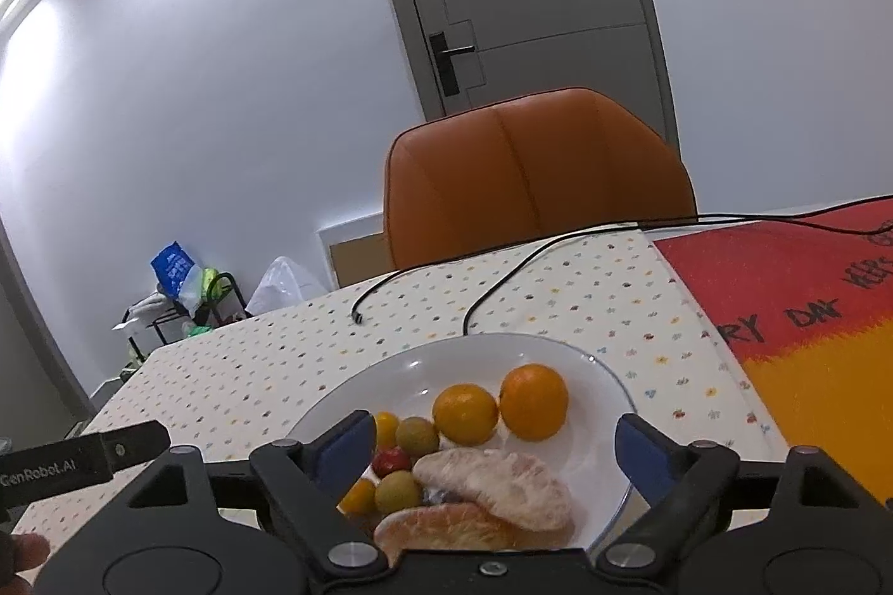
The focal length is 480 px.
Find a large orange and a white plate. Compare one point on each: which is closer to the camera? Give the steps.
Large orange: at (534, 392), depth ≈ 25.2 cm
White plate: at (403, 386), depth ≈ 30.8 cm
Depths: 25.2 < 30.8
Answer: large orange
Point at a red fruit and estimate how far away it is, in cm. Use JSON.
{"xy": [389, 461], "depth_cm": 25.2}
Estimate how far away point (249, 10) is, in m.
1.331
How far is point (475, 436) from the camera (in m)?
0.258
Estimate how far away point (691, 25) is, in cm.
115.6
